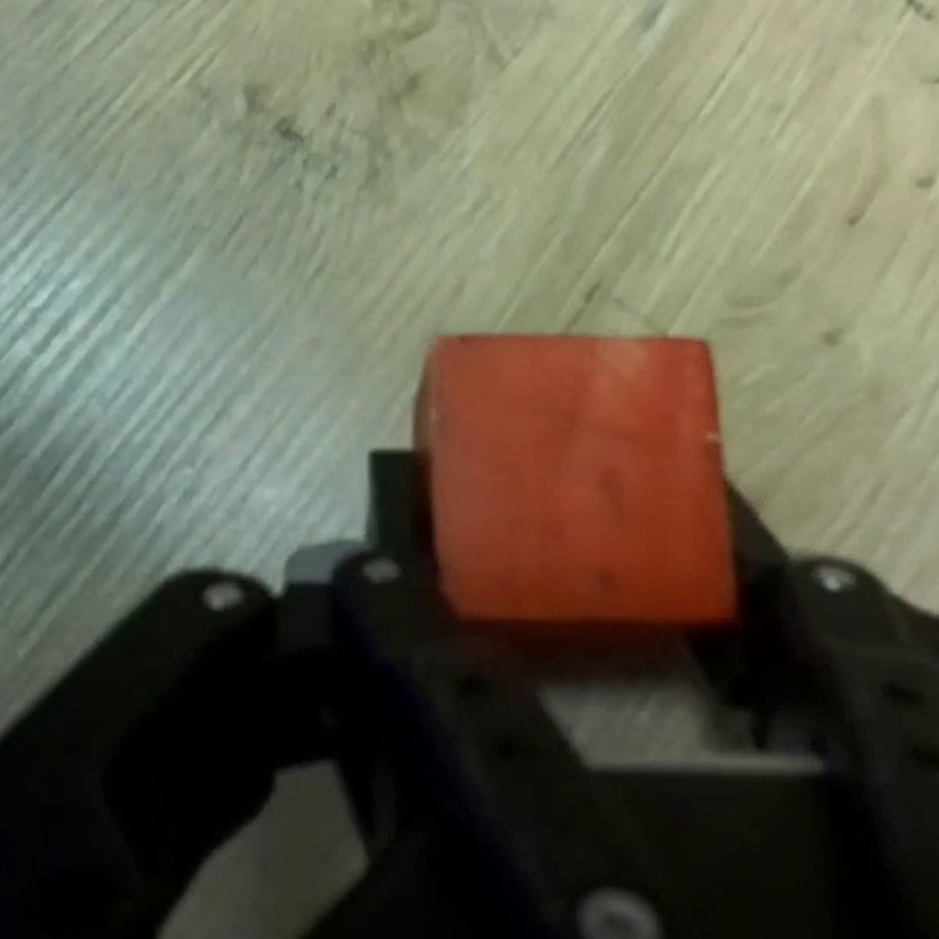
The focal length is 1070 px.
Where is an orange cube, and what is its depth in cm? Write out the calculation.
Pixel: (583, 480)
Opposite edges: (425, 479), (723, 484)
Span in pixels = sqrt((723 - 425)**2 + (484 - 479)**2) = 298 px
True span ~ 3.9 cm
Depth = focal length * true span / span in pixels = 1070 * 3.9 / 298 = 14.0 cm
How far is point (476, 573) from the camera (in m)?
0.14
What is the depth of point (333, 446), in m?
0.20
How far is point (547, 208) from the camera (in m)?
0.21
